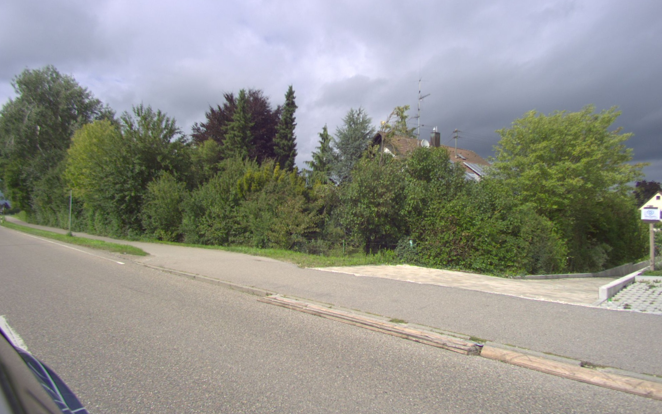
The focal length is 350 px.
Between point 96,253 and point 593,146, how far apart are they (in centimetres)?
1931

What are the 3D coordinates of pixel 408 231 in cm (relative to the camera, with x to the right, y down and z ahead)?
(272, 84, 1232)

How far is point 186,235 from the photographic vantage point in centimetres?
2254

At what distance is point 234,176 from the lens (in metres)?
21.1

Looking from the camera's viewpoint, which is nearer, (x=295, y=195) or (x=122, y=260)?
(x=122, y=260)

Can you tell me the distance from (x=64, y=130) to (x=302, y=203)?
156 ft

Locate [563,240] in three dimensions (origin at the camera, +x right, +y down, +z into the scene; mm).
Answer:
(9685, 1359, 14621)

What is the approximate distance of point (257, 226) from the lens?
58.9 ft

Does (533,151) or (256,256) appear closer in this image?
(256,256)

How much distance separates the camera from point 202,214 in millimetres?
21179

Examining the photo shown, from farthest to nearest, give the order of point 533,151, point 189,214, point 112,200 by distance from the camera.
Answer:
point 112,200 → point 189,214 → point 533,151

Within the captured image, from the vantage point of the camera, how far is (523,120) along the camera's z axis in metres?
15.2

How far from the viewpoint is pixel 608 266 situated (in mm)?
18378

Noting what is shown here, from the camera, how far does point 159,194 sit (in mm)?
22298

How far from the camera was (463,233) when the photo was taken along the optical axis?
11.6 meters

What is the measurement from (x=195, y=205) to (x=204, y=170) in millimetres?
11075

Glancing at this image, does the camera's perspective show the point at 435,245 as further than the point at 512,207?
No

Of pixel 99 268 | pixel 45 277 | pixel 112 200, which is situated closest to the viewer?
pixel 45 277

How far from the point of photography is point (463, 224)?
1166cm

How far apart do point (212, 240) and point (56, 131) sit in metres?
43.5

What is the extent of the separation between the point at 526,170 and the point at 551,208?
5.78 ft

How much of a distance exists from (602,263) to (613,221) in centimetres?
308

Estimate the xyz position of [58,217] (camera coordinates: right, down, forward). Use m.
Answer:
(-33.90, 1.33, 42.81)
